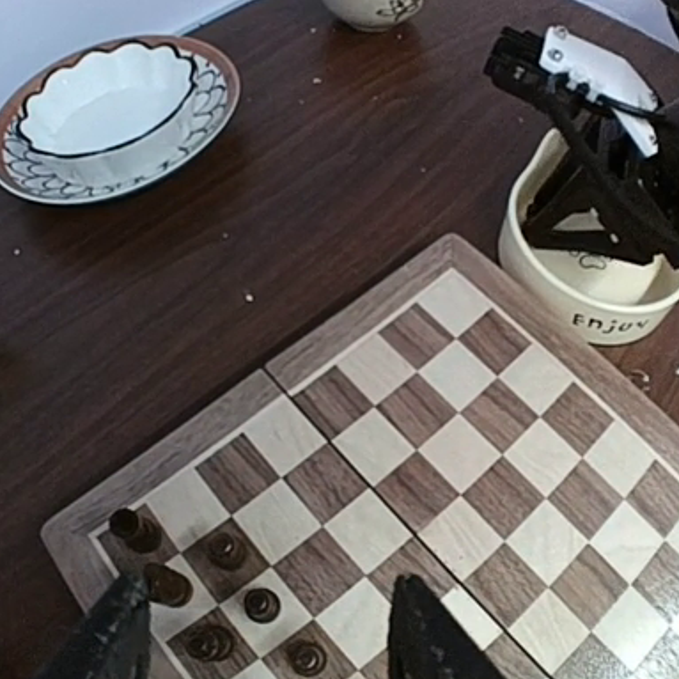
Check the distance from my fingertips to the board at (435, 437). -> Distance is 20.1 cm.
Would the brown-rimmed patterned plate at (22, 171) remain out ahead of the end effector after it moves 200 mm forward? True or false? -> true
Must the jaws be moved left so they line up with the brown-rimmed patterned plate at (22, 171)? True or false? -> true
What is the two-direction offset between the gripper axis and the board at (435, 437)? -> Go 8.0 cm right and 9.0 cm down.
